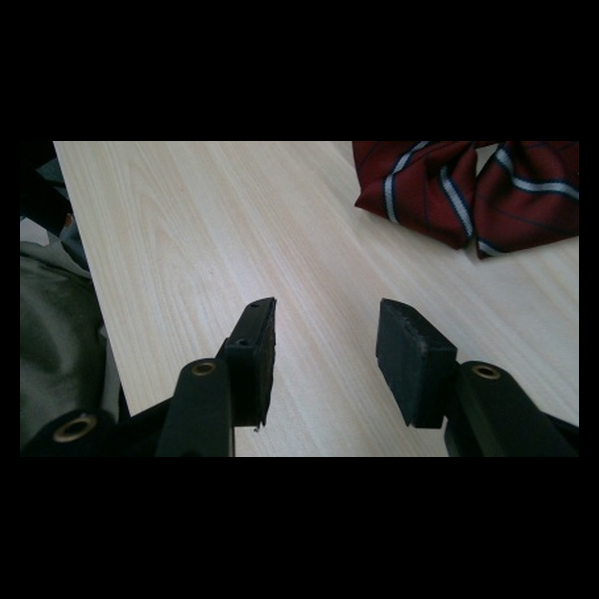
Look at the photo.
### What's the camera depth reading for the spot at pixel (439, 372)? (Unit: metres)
About 0.070 m.

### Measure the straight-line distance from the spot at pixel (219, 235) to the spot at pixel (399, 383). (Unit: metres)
I'd say 0.169 m.

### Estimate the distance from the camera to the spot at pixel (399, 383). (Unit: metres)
The depth is 0.084 m.

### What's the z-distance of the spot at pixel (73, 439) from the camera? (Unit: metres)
Looks like 0.052 m.

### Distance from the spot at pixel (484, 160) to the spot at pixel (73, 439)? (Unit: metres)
About 0.203 m.

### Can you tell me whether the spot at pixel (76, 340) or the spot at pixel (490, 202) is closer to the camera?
I'd say the spot at pixel (490, 202).

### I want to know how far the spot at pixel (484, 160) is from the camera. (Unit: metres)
The spot at pixel (484, 160) sits about 0.155 m away.

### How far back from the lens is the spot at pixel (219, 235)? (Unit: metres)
I'd estimate 0.210 m.

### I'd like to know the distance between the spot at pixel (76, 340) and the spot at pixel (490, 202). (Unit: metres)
0.343 m or so.

